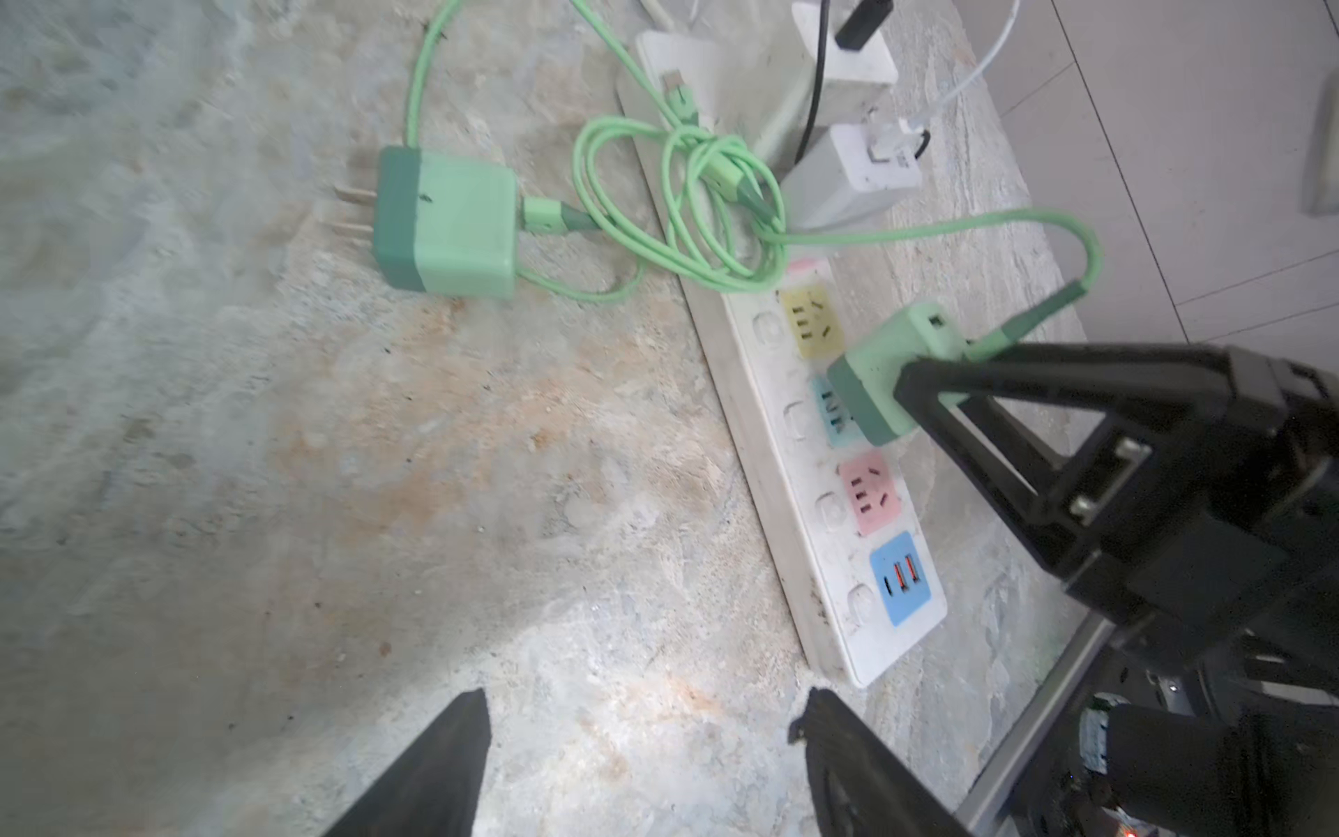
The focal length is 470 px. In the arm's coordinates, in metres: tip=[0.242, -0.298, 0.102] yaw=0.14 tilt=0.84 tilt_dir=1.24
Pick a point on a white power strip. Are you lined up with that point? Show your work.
White power strip: at (858, 573)
Going straight down, the gripper lands at: (538, 644)
Error right in the image ≈ 0.143 m
Error up in the image ≈ 0.022 m
Image right, in the arm's axes = (cos(yaw), sin(yaw)) = (cos(0.14), sin(0.14)) = (0.990, 0.140)
Image up, in the arm's axes = (-sin(yaw), cos(yaw)) = (-0.140, 0.990)
Move = error right × image right + error up × image up = 0.143 × (0.990, 0.140) + 0.022 × (-0.140, 0.990) = (0.138, 0.042) m
Goal = tip + move = (0.242, -0.298) + (0.138, 0.042) = (0.380, -0.256) m
Length of the move = √(0.138² + 0.042²) = 0.144 m
Lined up (within 0.02 m)? 0.144 ≥ 0.02, so no
